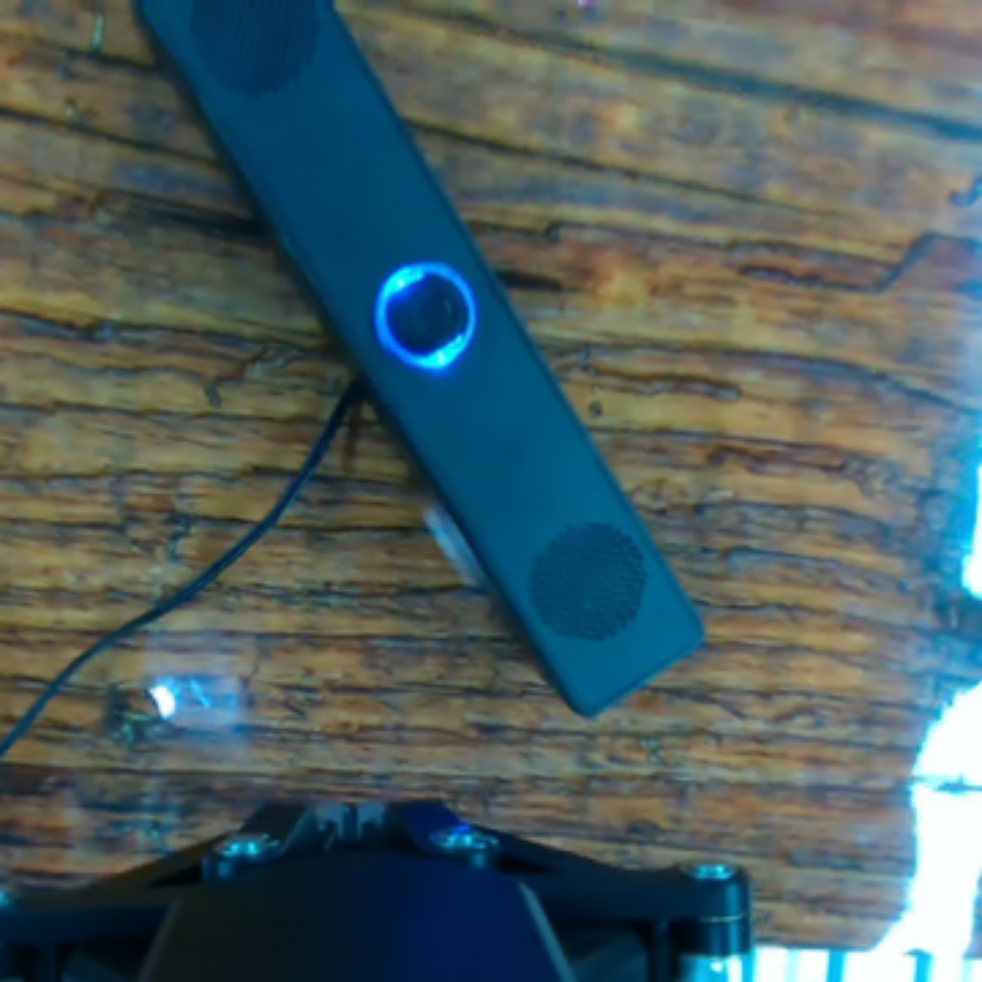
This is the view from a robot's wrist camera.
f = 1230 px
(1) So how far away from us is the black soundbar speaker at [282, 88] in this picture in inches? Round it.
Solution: Around 17 in
